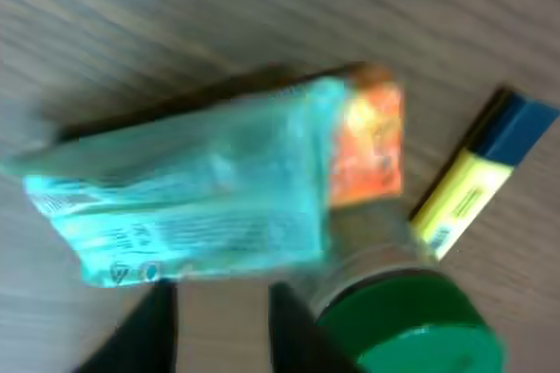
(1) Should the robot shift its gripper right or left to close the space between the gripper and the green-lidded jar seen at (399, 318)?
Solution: right
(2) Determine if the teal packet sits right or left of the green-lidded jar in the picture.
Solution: left
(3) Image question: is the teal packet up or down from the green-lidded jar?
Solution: up
